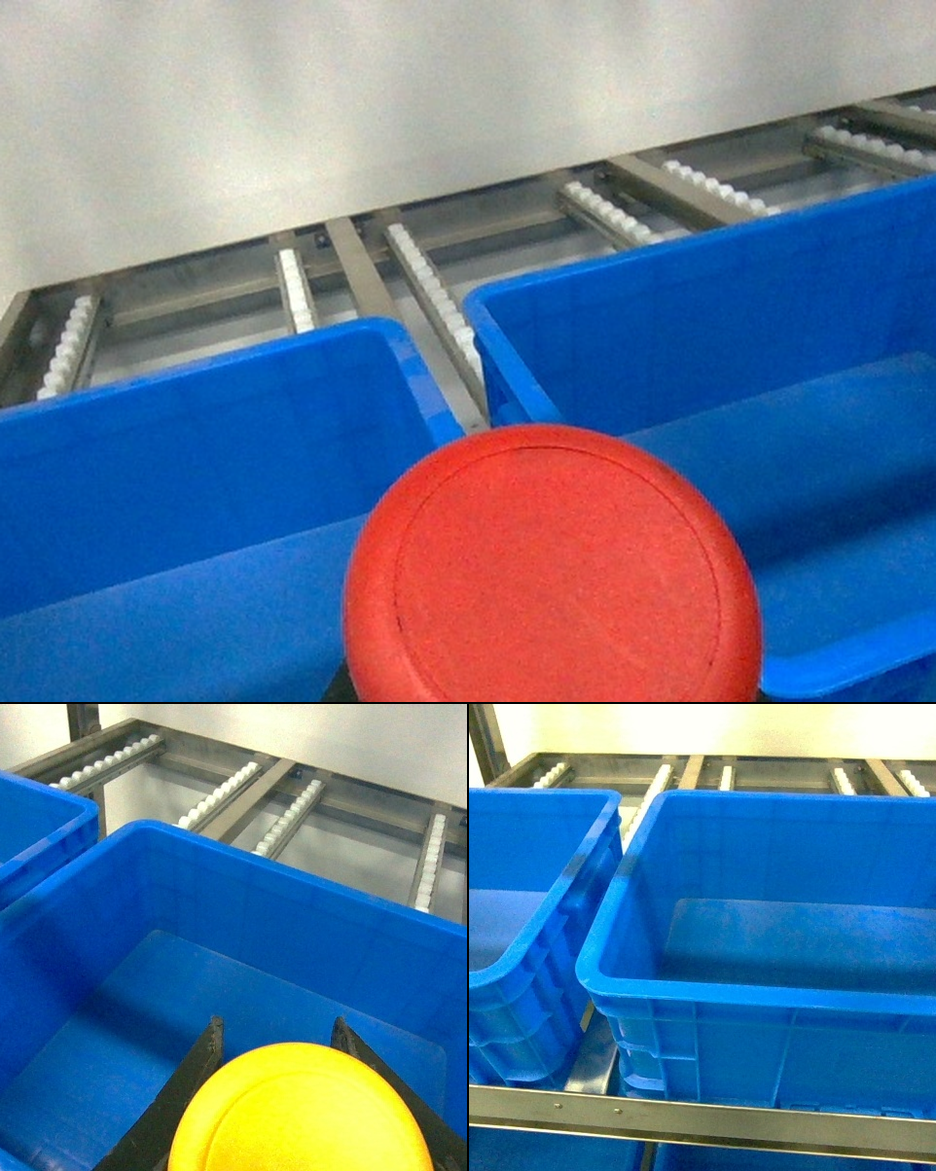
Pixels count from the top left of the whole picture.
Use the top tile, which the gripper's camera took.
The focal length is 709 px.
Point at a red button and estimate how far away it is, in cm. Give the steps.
Position in the image: (553, 631)
Edge pixels: (345, 630), (762, 630)
Size in pixels = 762 − 345 = 417 px
True size ≈ 3.7 cm
Distance = focal length × true size / size in pixels = 709 × 3.7 / 417 = 6.3 cm
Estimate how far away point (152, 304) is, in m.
1.022
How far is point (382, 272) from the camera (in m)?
1.006
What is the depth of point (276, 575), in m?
0.495
